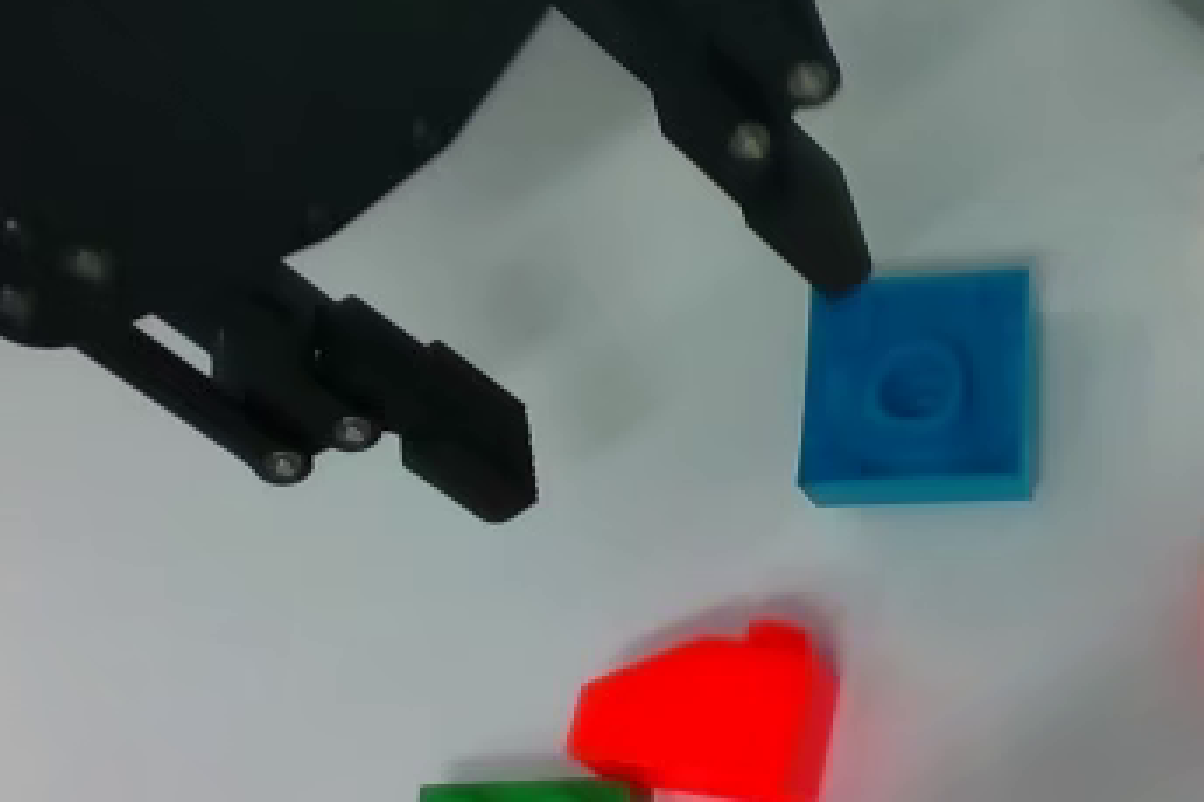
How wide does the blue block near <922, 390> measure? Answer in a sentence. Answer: My estimate is 3.3 centimeters.
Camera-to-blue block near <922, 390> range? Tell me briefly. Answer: 29.6 centimeters or so.
